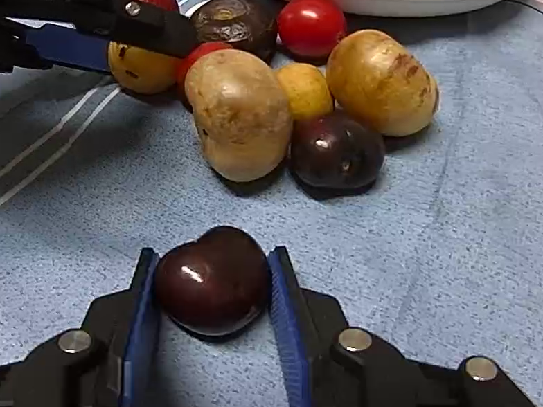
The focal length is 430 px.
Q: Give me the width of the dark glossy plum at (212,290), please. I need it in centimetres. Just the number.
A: 3.0
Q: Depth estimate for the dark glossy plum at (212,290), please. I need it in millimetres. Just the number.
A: 100
